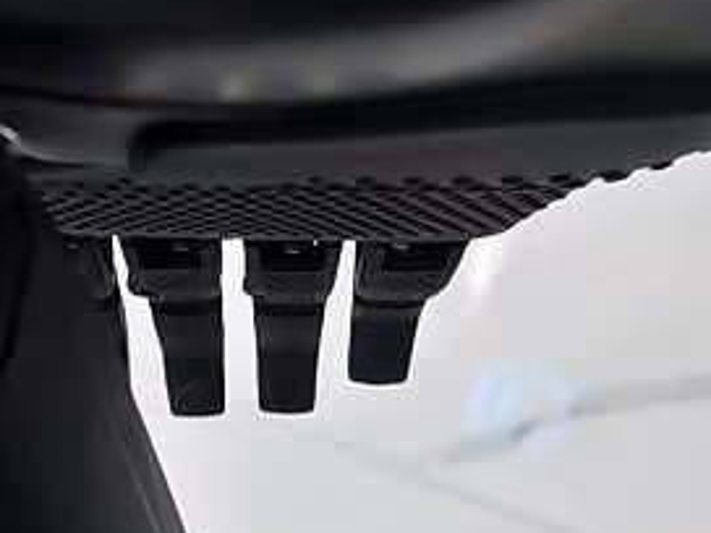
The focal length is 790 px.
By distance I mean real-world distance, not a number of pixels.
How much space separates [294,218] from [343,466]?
44.1 cm

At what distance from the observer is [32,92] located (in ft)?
0.19

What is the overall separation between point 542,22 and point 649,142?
0.067 feet

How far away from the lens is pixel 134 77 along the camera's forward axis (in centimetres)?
6.0

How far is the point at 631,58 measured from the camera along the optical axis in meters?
0.07

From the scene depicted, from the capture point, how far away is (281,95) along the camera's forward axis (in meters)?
0.07

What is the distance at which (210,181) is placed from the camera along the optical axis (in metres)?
0.08

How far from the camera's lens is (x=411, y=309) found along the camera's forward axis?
17.7 centimetres

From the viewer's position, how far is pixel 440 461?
49.1cm

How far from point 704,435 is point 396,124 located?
1.350 feet

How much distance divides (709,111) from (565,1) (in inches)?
0.76

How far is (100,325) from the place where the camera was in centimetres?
6.1

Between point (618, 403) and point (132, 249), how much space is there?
0.38m

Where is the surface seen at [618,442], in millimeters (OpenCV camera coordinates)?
(142, 98, 450)

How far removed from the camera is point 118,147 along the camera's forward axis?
7.1 cm

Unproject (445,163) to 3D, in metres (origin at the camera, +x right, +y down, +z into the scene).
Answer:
(0.008, -0.010, 0.081)

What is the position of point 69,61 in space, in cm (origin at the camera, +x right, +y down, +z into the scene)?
(-2.0, -1.5, 5.6)
